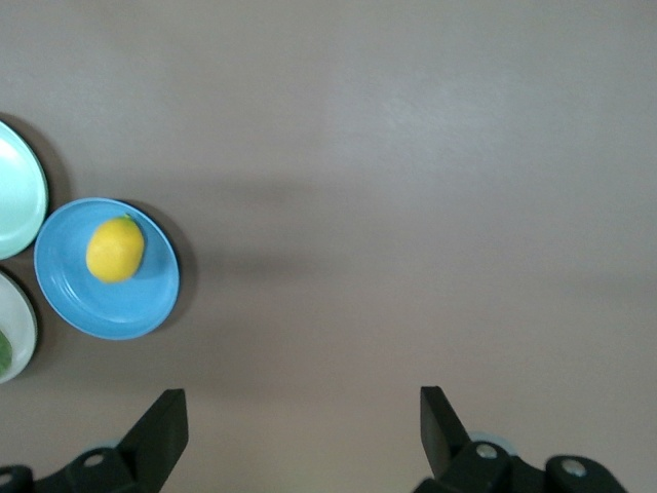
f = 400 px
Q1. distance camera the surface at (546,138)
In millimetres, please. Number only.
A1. 489

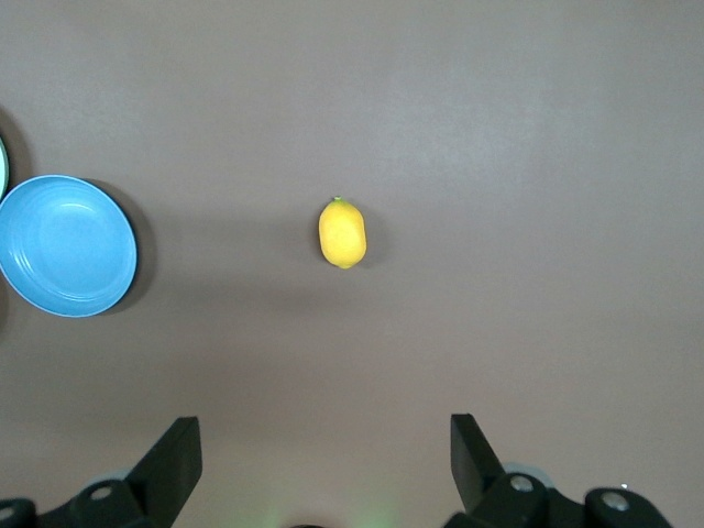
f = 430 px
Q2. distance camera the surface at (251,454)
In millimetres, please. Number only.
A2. 664

